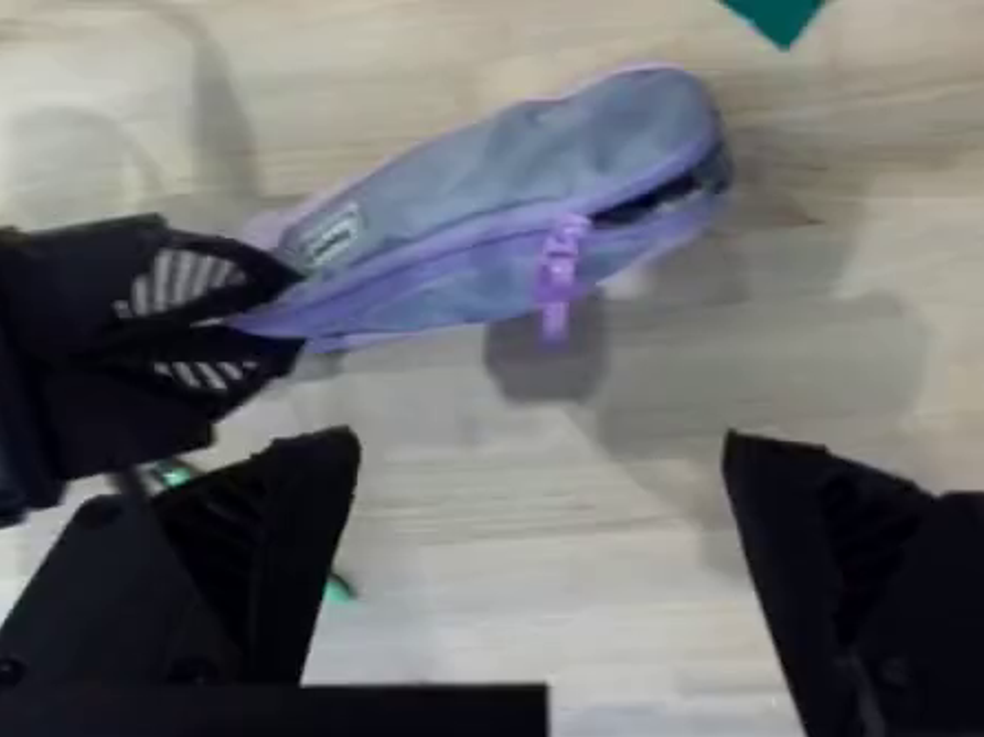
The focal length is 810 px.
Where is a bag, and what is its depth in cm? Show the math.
Position in the image: (482, 188)
Edge pixels: (266, 334), (722, 143)
Size in pixels = sqrt((722 - 266)**2 + (334 - 143)**2) = 494 px
Physical size ~ 18.4 cm
Distance from the camera = focal length * physical size / size in pixels = 810 * 18.4 / 494 = 30.2 cm
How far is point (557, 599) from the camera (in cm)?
40.7
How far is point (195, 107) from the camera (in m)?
0.388
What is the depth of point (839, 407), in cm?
36.9
